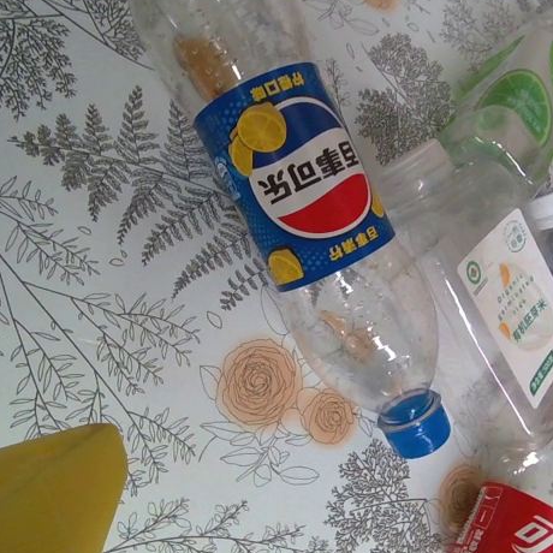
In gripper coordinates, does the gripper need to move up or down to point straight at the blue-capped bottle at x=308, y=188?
up
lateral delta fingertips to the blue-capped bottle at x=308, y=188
left: 1.7 cm
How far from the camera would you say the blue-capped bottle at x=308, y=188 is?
about 17.4 cm
